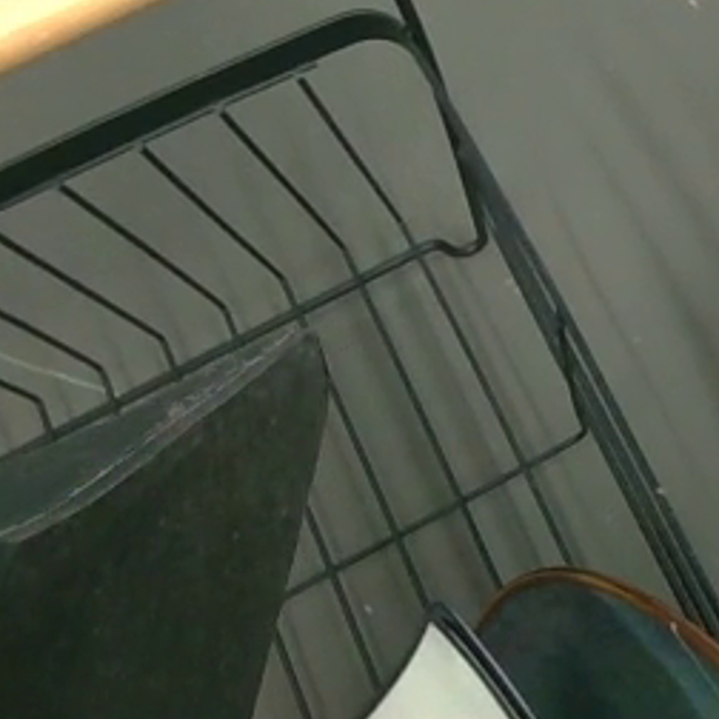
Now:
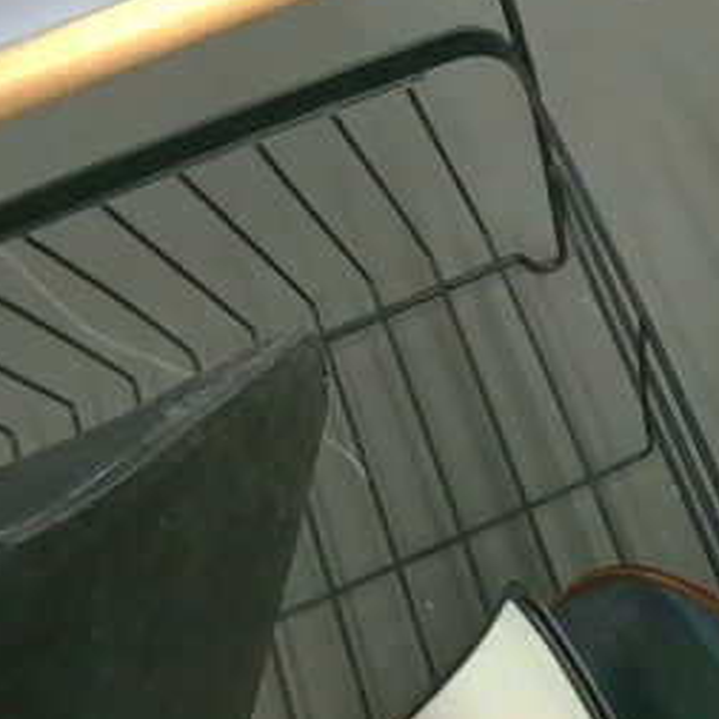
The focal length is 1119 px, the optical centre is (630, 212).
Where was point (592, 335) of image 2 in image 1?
[517, 317]
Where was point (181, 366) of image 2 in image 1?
[92, 382]
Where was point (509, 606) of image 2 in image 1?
[431, 627]
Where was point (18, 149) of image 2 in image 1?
out of view
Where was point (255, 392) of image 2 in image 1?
on the gripper
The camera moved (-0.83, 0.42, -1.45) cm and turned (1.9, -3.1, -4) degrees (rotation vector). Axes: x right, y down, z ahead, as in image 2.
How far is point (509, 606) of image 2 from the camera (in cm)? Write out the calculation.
Same point in image 1: (431, 627)
Lens distortion: small
Corrected for the turn = (431, 627) rotated by (-1.9, 3.1, 4) degrees = (461, 653)
Parallax in x = 461 - 509 = -48 px
Pixels from centre = 461 - 630 = -169 px
Depth = (focal length * move right - pixels from centre * move ahead) / parallax = (1119 * (-0.83) - (-169) * (-1.45)) / (-48) = (-928.77 - 245.05) / (-48) = -1173.82 / (-48) = 24.5 cm
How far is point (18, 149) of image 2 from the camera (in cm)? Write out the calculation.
Same point in image 1: out of view, so can't triangulate
Depth ~ 54.7 cm
